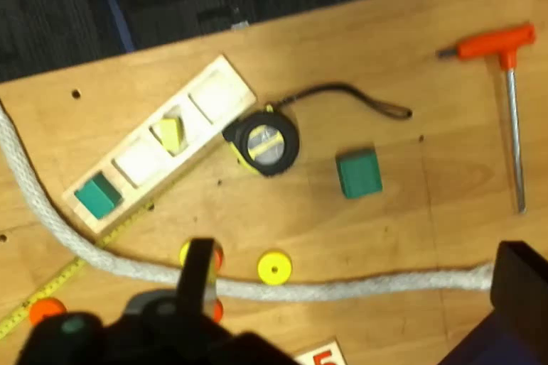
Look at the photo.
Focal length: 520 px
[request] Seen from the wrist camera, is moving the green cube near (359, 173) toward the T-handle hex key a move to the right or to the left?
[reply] right
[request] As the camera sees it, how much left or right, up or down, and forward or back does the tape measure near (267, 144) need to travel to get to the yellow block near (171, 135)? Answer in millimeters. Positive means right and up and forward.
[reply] -93, +9, +6
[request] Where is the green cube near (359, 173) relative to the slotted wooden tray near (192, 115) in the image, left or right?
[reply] right
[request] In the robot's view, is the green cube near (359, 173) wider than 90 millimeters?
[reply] no
